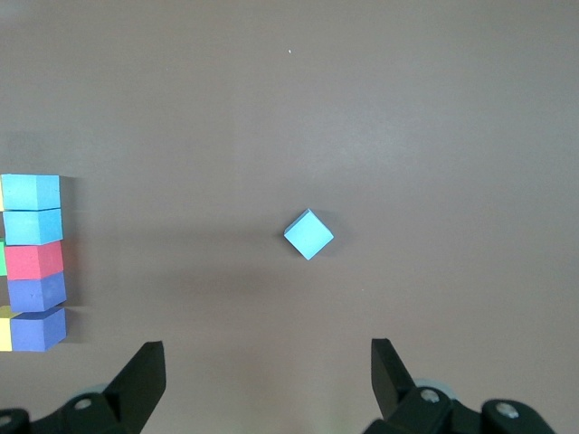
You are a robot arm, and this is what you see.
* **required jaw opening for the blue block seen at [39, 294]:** 6 cm
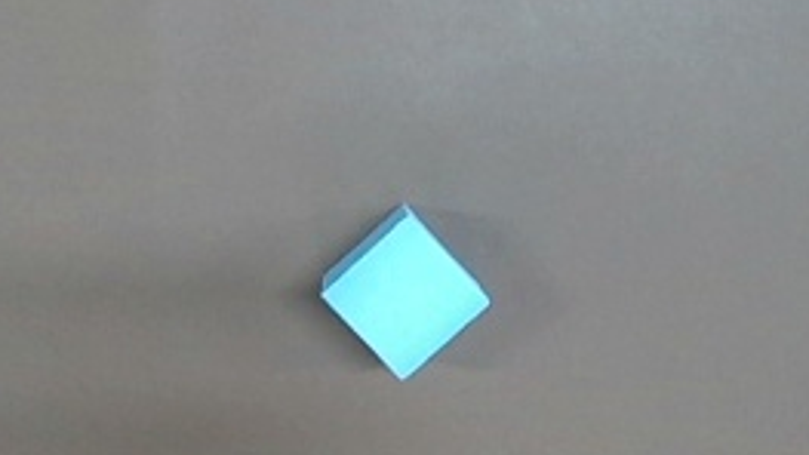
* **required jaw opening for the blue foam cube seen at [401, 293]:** 6 cm
